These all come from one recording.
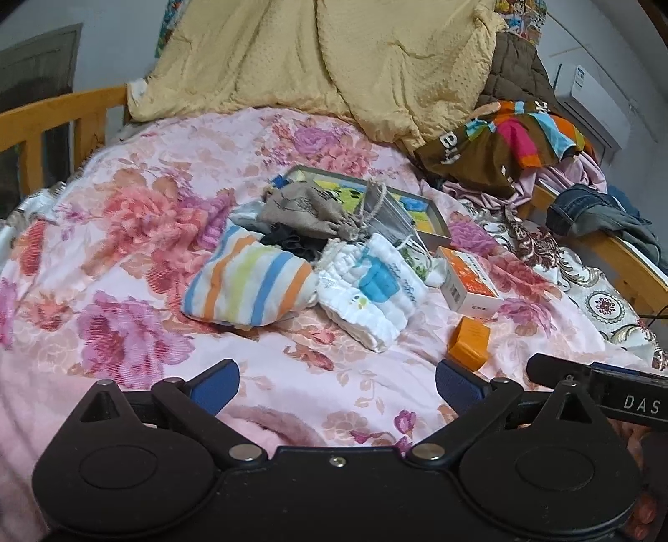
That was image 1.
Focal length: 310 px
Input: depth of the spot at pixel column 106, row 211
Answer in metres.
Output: Maybe 0.271 metres.
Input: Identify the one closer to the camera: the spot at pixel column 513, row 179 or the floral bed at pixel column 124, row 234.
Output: Going with the floral bed at pixel column 124, row 234.
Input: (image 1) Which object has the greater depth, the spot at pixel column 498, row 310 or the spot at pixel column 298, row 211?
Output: That's the spot at pixel column 498, row 310.
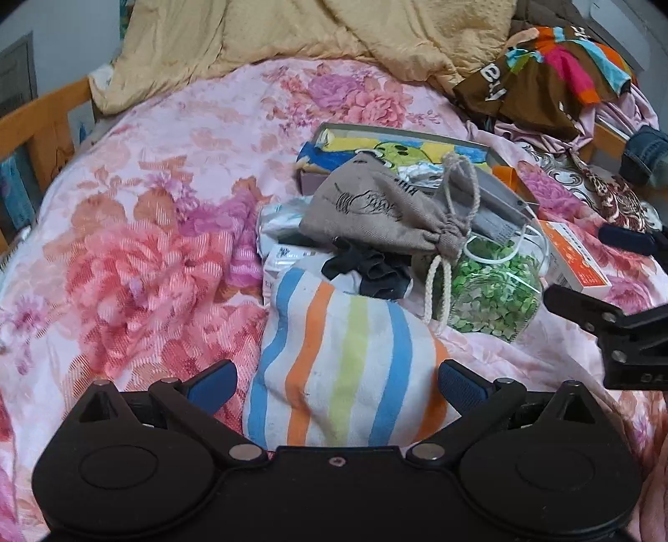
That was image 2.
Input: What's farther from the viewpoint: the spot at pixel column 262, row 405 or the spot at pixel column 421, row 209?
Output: I think the spot at pixel column 421, row 209.
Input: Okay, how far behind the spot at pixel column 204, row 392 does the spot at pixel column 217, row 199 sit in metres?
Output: Close to 0.201 metres.
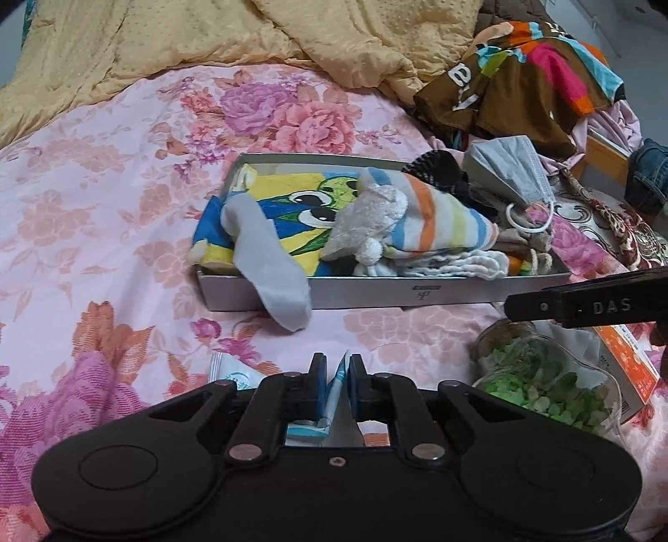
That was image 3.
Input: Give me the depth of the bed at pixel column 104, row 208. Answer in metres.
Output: That's 0.216 metres.
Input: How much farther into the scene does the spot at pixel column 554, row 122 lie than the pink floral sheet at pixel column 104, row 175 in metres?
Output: About 0.148 metres.
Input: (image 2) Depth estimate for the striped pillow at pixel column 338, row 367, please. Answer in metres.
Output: The striped pillow at pixel column 338, row 367 sits about 0.154 metres away.
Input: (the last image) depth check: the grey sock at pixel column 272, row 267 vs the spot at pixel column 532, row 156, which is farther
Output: My answer is the spot at pixel column 532, row 156.
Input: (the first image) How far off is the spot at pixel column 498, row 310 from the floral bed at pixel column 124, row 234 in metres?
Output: They're about 0.531 metres apart.
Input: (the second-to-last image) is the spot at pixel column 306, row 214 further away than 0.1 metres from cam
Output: yes
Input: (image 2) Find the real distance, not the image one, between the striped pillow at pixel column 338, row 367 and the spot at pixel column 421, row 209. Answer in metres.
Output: Straight line: 0.149 metres.
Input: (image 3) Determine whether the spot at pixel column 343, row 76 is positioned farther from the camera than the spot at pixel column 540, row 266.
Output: yes
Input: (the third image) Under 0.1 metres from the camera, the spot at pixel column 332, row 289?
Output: no
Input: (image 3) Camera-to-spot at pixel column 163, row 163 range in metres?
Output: Somewhere near 0.309 metres.
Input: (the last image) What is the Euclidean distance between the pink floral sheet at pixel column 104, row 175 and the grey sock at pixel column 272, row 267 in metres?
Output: Just about 0.238 metres.
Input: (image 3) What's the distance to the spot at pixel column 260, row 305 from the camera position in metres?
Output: Roughly 0.223 metres from the viewpoint.
